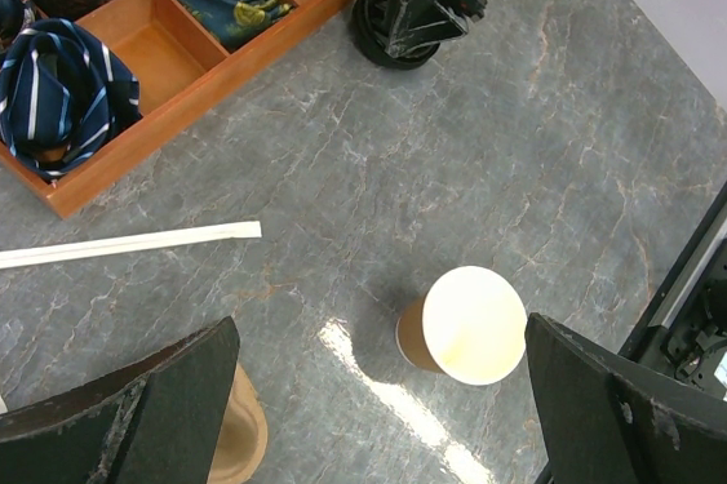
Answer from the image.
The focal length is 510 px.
<question>Please work out how wide the dark striped cloth at <63, 96> is.</question>
<answer>Around 9.2 cm across.</answer>
<question>What's the as-the-crow-flies distance from the cup at <462, 329> to the dark striped cloth at <63, 96>?</question>
<answer>I get 31.9 cm.</answer>
